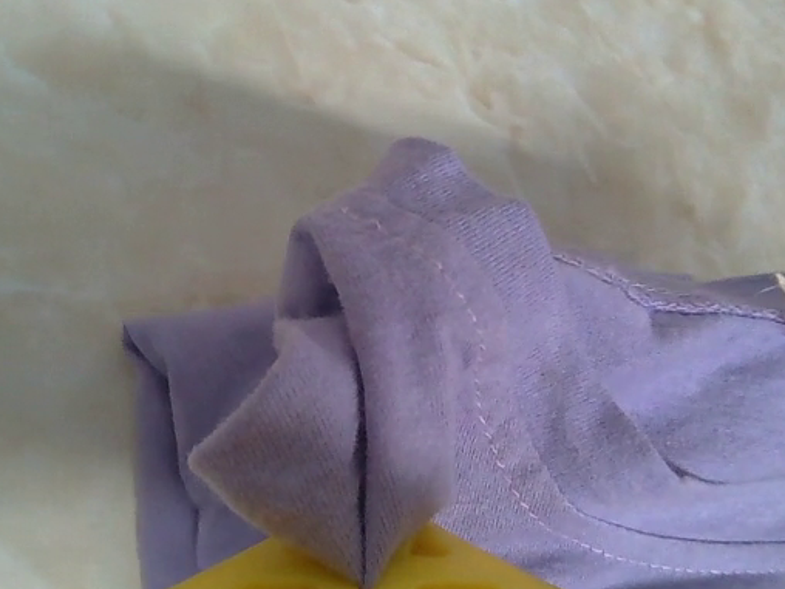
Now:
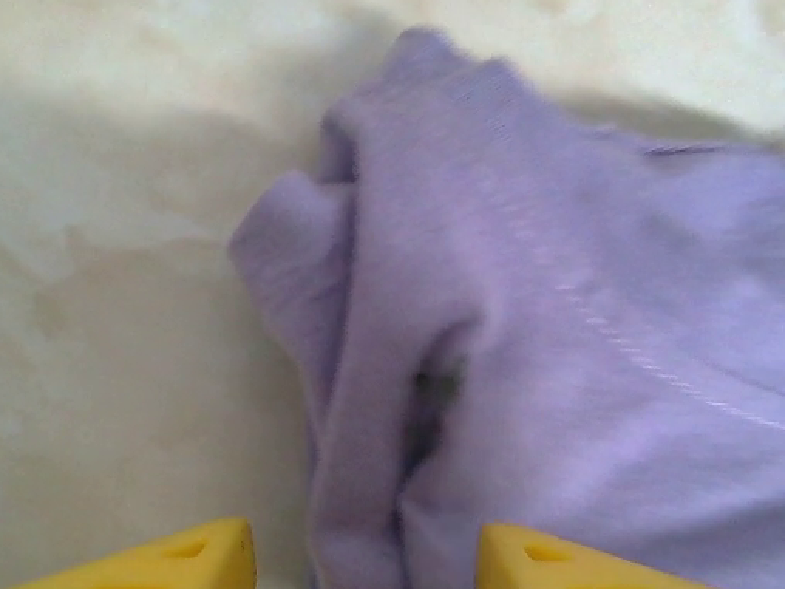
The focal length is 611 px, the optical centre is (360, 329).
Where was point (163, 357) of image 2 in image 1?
[3, 386]
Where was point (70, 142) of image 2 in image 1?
out of view
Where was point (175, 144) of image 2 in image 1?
[3, 221]
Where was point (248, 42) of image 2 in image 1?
[60, 139]
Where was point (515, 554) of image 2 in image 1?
on the gripper
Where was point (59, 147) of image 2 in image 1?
out of view
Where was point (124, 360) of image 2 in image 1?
out of view
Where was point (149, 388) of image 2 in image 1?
out of view
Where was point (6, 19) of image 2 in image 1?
out of view
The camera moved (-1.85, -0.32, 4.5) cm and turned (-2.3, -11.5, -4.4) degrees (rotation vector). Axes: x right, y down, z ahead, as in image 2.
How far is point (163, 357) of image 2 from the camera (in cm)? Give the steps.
Match in image 1: (3, 386)
Lens distortion: small
Corrected for the turn = (3, 386) rotated by (2.3, 11.5, 4.4) degrees = (150, 337)
Disparity in y = 337 - 357 = -20 px
Pixels from centre = 337 - 329 = 8 px
Depth = (focal length * move down - pixels from centre * move ahead) / disparity = (611 * (-0.32) - 8 * 4.5) / (-20) = (-195.52 - 36) / (-20) = -231.52 / (-20) = 11.6 cm
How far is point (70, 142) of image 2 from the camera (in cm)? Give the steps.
Match in image 1: out of view, so can't triangulate
Estimated depth ≈ 10.6 cm
